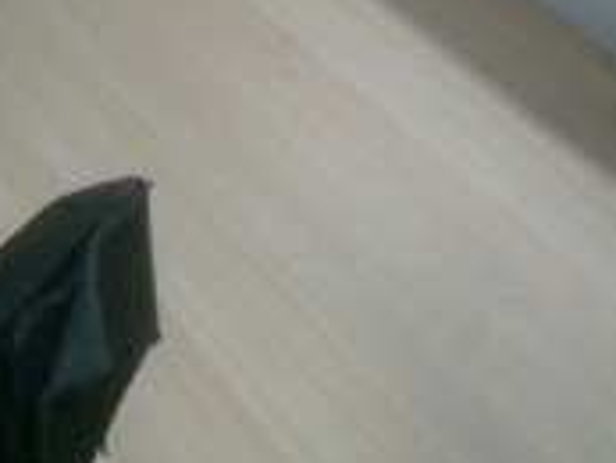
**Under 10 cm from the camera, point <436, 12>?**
no

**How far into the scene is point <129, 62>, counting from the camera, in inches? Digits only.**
9.9

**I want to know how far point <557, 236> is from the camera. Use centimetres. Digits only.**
19.1

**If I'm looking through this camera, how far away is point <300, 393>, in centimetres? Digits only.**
19.0

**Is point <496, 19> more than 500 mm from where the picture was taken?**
no

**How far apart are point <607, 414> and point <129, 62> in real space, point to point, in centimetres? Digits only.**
17.5

